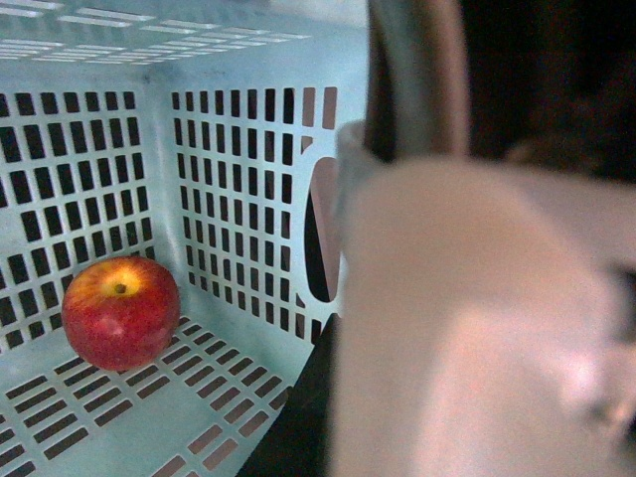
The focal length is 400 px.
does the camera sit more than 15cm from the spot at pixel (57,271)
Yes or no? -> Yes
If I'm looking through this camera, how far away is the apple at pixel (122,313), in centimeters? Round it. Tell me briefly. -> 27cm or so.
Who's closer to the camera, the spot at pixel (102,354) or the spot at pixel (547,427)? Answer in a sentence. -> The spot at pixel (547,427) is closest.
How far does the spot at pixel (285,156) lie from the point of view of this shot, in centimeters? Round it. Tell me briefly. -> Looks like 25cm.
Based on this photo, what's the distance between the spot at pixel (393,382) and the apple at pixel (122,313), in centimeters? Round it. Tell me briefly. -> Close to 23cm.
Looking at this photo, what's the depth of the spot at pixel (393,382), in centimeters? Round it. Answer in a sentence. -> I'd estimate 9cm.
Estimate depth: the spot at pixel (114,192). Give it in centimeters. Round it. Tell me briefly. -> Approximately 29cm.
